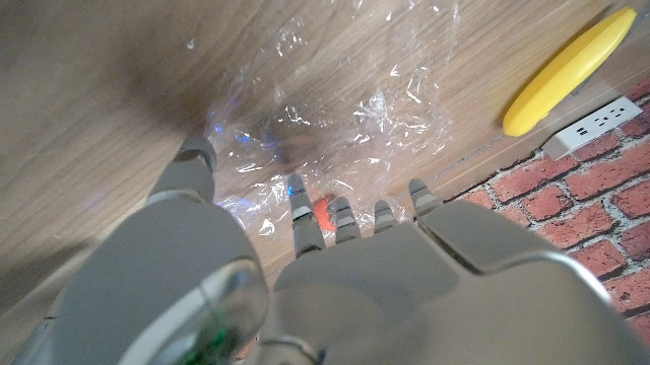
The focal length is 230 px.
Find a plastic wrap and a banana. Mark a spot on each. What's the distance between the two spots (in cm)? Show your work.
Plastic wrap: pixel (335, 112), depth ≈ 16.7 cm
Banana: pixel (569, 70), depth ≈ 22.9 cm
Offset across the image ≈ 24.7 cm
Depth offset = 22.9 − 16.7 = 6.2 cm
Total distance = √(offset across the image² + depth offset²) = √(24.7² + 6.2²) = 25.5 cm
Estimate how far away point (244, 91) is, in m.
0.13
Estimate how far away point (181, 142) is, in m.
0.14
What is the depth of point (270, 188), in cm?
20.2
